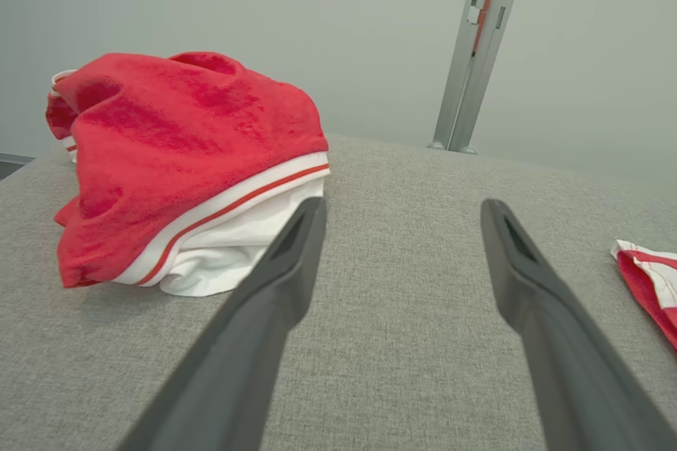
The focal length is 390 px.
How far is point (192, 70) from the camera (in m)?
0.247
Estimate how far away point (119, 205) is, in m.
0.187
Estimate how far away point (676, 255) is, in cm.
31.5
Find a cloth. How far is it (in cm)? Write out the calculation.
Location: (192, 134)
Endpoints: (78, 176), (328, 171)
Apparent span = sqrt((328 - 78)^2 + (176 - 171)^2) = 250 px
True span: about 14.3 cm
Depth = focal length * true span / apparent span = 390 * 14.3 / 250 = 22.3 cm
